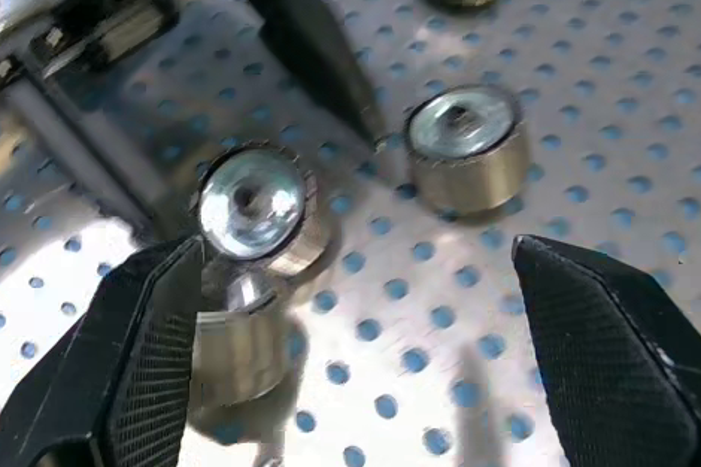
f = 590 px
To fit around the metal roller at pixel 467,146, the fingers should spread 3.3 centimeters.
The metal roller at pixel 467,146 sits 16.8 centimeters from the camera.
